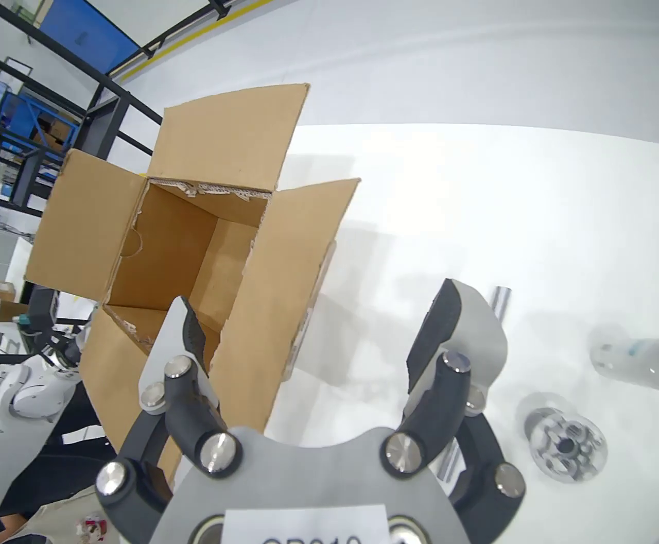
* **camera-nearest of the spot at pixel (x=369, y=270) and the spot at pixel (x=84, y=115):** The spot at pixel (x=369, y=270).
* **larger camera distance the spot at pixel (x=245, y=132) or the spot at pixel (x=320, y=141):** The spot at pixel (x=320, y=141).
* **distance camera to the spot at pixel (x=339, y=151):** 42.2 centimetres.
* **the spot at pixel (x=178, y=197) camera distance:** 44.4 centimetres.
